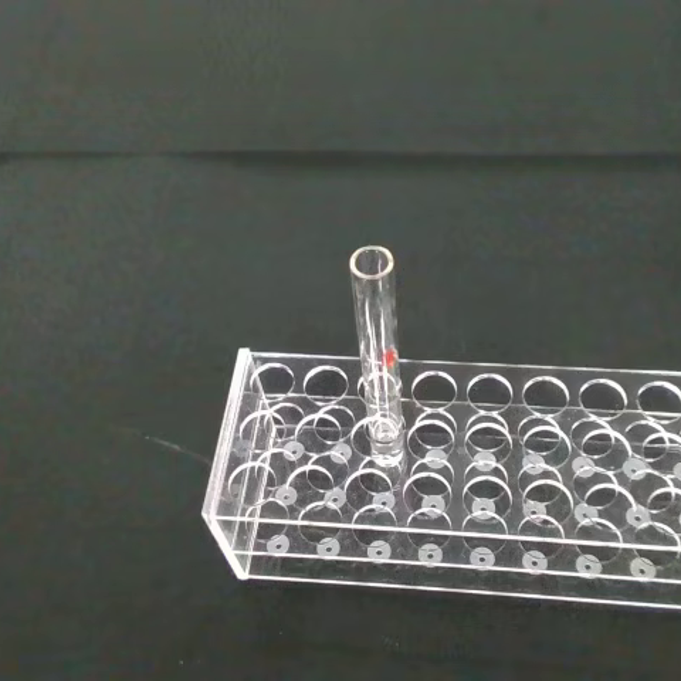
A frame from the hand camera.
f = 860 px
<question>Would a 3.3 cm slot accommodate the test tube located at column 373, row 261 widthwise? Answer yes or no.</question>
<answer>Yes</answer>
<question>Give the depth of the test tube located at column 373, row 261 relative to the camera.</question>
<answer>323 mm</answer>
